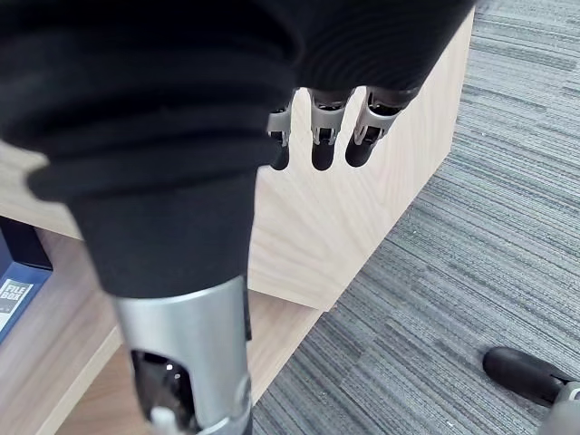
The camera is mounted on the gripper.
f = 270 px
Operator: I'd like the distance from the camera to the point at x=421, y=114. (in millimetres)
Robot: Its depth is about 386 mm.
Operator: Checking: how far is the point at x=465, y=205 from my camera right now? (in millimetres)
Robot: It's roughly 587 mm from the lens.
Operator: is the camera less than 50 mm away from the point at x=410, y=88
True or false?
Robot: false
